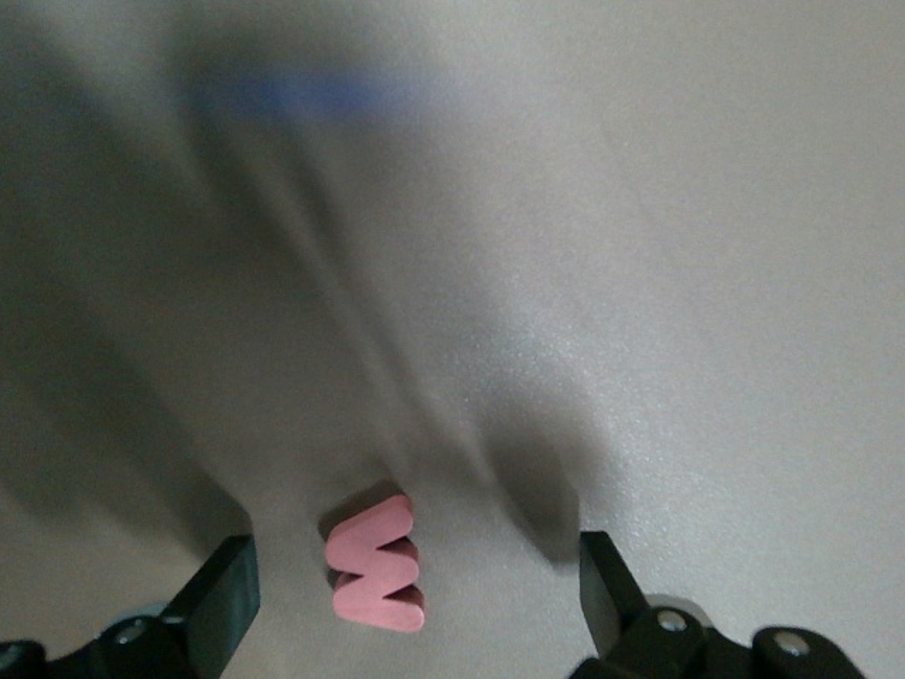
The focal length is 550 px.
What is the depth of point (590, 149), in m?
0.144
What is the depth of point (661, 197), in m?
0.147
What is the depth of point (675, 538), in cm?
15.8
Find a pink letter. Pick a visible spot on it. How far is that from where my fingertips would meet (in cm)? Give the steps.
Where the fingertips would meet: pixel (419, 541), depth ~ 16.4 cm
Pink letter: pixel (378, 562), depth ~ 14.7 cm
Forward = object depth - fingertip depth = 14.7 - 16.4 = -1.7 cm
Right of the fingertips ~ -1.0 cm
Down from the fingertips ~ 0.0 cm
Straight-line distance = sqrt(forward**2 + right**2 + down**2) = sqrt((-1.7)**2 + (-1.0)**2 + 0.0**2) = 2.0 cm
